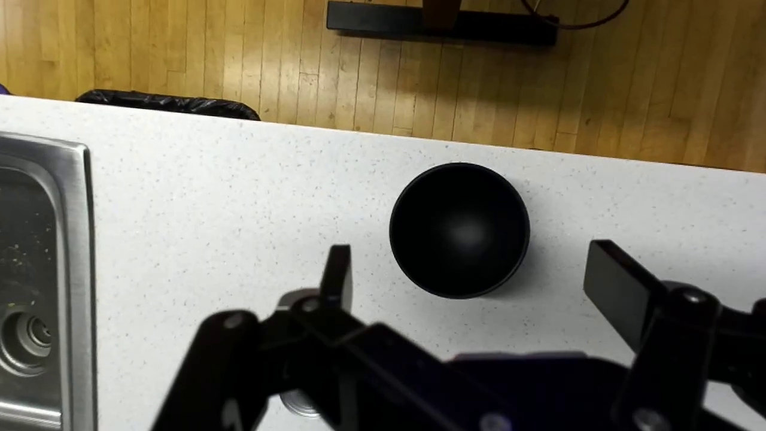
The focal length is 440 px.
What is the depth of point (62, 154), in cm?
46.6
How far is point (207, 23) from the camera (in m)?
1.302
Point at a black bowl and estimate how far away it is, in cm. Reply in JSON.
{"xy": [460, 230], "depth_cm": 44.2}
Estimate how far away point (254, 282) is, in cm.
47.7
